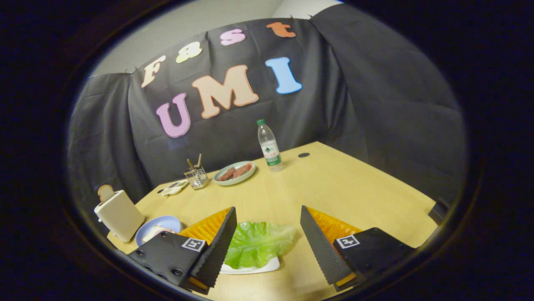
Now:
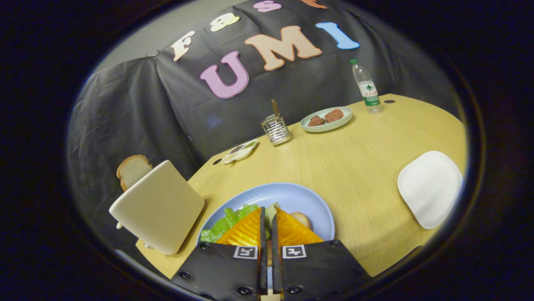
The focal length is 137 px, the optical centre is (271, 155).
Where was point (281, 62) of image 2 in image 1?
[217, 110]
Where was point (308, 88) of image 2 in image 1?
[237, 136]
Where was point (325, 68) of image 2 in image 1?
[259, 116]
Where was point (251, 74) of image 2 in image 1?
[193, 119]
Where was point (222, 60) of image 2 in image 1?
[173, 100]
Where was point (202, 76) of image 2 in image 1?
[157, 111]
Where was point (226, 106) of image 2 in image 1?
[172, 144]
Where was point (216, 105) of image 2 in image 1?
[164, 142]
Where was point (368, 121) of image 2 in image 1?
[262, 180]
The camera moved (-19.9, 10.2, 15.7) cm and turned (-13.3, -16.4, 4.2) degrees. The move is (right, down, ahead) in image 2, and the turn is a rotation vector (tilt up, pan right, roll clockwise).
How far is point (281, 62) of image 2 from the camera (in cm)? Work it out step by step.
Same point in image 1: (217, 110)
Lens distortion: too large to triangulate
Depth ~ 58.2 cm
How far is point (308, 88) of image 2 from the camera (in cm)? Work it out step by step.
Same point in image 1: (237, 136)
Lens distortion: too large to triangulate
Depth ~ 64.3 cm
